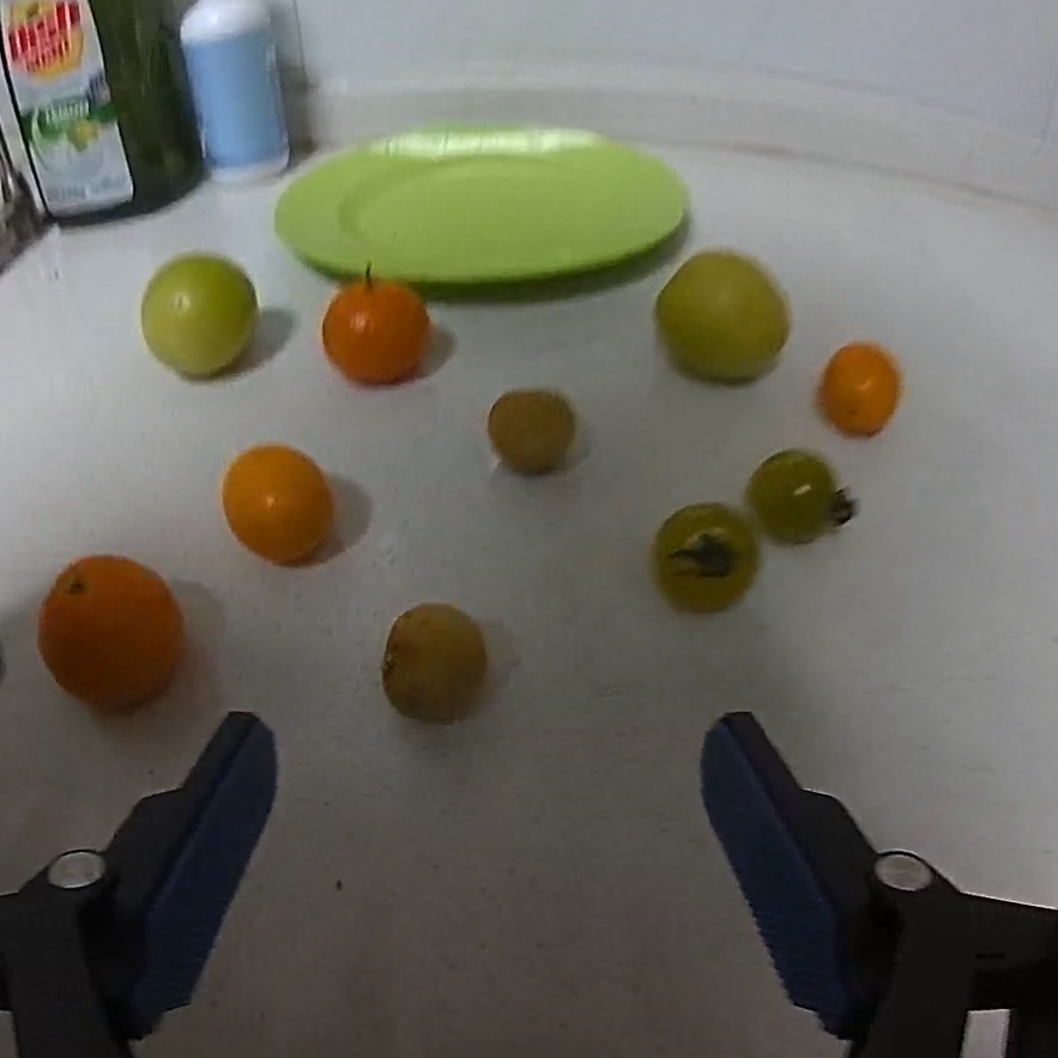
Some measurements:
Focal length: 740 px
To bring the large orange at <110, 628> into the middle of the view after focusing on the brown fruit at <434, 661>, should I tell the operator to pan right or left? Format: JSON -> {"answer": "left"}
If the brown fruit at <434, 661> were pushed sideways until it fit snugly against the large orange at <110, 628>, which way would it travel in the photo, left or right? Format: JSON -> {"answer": "left"}
